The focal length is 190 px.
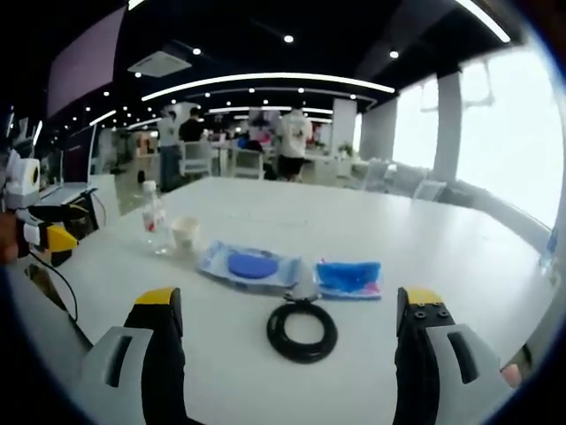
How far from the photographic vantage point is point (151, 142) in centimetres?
390.3

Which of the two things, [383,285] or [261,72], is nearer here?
[383,285]

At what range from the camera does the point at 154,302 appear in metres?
0.073

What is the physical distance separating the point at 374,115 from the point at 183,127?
5.229 meters

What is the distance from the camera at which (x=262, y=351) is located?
20.1 cm

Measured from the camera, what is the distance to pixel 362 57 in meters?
2.596

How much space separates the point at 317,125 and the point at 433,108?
3.551 meters

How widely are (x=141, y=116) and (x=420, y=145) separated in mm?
7217

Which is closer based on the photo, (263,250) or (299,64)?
(263,250)

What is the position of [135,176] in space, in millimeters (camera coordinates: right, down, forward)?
(-4039, -859, 3766)

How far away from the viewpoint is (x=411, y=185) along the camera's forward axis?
2.081 metres

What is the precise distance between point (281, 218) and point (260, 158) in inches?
81.14

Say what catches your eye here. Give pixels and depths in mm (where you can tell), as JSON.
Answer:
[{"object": "black coiled cable ring", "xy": [302, 331]}, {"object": "white table", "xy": [424, 239], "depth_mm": 530}]

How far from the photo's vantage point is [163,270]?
0.326 meters

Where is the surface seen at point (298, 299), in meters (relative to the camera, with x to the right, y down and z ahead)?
(0.019, 0.151, 0.287)

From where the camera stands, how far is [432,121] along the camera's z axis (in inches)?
90.43

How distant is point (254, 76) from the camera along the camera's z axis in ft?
11.531

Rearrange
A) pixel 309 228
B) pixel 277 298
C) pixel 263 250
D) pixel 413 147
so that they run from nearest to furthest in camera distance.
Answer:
pixel 277 298
pixel 263 250
pixel 309 228
pixel 413 147
